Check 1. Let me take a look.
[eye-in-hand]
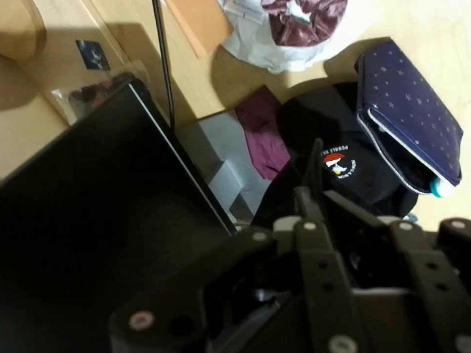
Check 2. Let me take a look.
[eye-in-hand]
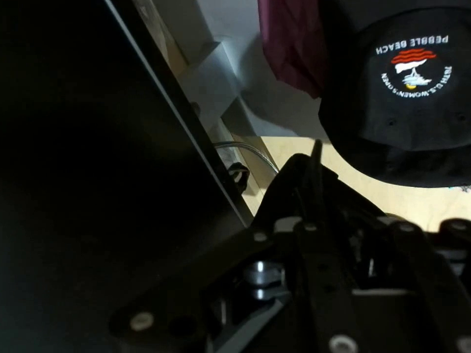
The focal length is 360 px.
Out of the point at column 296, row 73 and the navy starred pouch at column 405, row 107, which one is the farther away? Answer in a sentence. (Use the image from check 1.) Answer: That's the point at column 296, row 73.
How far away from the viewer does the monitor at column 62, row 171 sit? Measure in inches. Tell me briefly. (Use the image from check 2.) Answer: Roughly 8.6 inches.
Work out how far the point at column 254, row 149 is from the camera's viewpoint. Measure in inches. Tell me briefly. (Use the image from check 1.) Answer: About 24.5 inches from the camera.
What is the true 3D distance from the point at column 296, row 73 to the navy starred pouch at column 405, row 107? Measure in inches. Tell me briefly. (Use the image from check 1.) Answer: About 6.8 inches, straight-line.
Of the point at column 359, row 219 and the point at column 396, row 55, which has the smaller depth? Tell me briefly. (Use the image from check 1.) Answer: the point at column 359, row 219
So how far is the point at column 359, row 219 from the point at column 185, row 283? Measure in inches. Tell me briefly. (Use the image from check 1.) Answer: Straight line: 2.8 inches.
